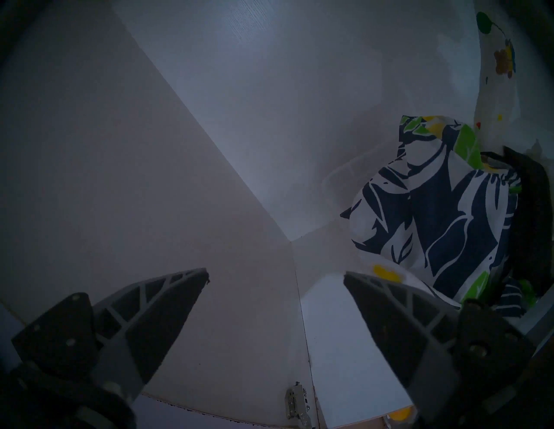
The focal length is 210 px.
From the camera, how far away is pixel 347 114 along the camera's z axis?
0.51 m

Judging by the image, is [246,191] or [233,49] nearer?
[233,49]

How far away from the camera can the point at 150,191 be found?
0.25 meters

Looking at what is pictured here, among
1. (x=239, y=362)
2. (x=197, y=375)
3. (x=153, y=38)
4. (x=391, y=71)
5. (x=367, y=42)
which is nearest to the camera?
(x=197, y=375)

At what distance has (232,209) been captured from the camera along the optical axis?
44.3 centimetres

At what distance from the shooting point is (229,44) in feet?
1.33

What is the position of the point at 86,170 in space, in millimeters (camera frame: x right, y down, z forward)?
(-187, -42, 179)

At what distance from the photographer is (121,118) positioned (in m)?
0.26

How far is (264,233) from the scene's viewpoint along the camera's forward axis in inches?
21.28

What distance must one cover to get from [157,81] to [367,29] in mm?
476

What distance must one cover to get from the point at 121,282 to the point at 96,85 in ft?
0.88

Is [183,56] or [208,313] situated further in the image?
[183,56]

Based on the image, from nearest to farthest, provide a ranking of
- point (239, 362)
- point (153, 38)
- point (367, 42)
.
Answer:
point (239, 362) → point (153, 38) → point (367, 42)

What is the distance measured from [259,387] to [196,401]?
4.32 inches

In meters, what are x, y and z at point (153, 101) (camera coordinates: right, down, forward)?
(-0.226, -0.208, 0.354)

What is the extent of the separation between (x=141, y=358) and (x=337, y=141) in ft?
1.89

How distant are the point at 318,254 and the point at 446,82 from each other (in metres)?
0.59

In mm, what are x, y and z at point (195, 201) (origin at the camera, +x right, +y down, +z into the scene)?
(-129, -19, 332)

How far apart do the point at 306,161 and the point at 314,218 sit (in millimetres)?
194

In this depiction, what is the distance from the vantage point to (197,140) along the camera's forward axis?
448mm

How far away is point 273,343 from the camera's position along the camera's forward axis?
0.33 m

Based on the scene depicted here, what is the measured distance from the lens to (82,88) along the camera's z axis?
0.675ft

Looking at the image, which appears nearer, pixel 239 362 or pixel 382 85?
pixel 239 362
